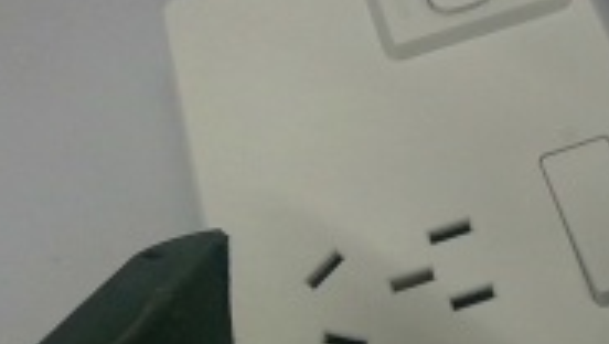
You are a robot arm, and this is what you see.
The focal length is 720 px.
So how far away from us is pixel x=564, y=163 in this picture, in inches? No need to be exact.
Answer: About 5 inches.
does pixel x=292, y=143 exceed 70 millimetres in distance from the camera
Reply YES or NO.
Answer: YES.
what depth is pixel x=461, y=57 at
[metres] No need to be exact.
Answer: About 0.14 metres.
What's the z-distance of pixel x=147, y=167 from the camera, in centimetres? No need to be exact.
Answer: About 18 centimetres.
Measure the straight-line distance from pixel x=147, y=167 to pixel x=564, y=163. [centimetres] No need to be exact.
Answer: About 10 centimetres.
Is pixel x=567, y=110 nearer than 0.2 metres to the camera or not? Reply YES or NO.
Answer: YES.
